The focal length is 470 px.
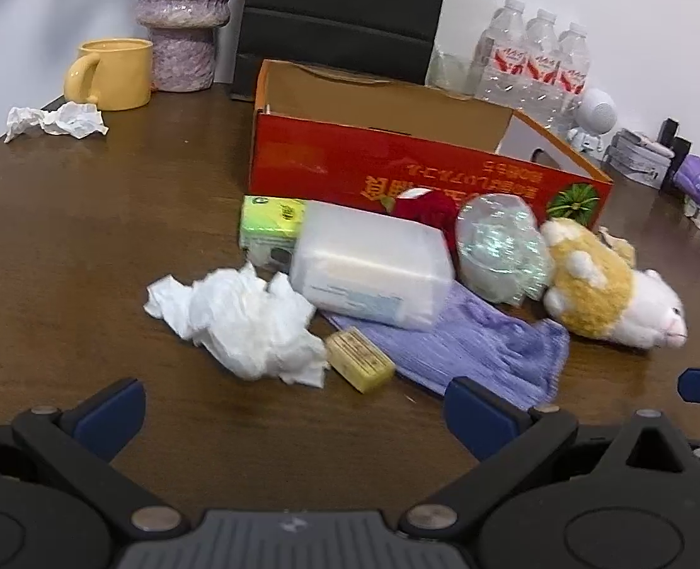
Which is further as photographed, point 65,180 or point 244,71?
point 244,71

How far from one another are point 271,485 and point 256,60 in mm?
538

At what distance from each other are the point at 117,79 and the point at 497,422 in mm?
529

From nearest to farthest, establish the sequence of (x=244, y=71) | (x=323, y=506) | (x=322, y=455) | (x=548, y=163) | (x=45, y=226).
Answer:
(x=323, y=506), (x=322, y=455), (x=45, y=226), (x=548, y=163), (x=244, y=71)

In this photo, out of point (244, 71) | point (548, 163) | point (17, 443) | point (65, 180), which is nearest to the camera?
point (17, 443)

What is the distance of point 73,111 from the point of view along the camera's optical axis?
1.355 ft

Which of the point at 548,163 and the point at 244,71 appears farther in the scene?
the point at 244,71

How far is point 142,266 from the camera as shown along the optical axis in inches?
10.47

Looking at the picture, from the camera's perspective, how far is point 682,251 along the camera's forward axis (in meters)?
0.523

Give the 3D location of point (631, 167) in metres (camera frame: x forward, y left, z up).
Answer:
(0.740, -0.526, 0.205)

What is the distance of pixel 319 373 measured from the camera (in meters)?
0.226

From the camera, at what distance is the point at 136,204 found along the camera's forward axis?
0.322 m

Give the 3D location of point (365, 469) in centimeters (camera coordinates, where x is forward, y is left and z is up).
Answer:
(19.0, -0.8, -7.9)

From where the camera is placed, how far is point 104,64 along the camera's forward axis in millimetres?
436

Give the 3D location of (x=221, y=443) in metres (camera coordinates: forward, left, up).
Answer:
(0.185, 0.053, -0.067)

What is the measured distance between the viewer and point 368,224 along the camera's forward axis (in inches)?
10.36

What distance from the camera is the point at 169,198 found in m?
0.337

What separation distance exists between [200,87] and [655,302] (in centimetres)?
59.1

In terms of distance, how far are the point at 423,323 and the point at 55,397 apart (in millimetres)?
187

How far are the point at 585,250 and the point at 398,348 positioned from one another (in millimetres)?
151

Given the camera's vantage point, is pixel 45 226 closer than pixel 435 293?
No

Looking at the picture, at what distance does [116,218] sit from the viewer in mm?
302

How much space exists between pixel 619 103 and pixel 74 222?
2.938 ft
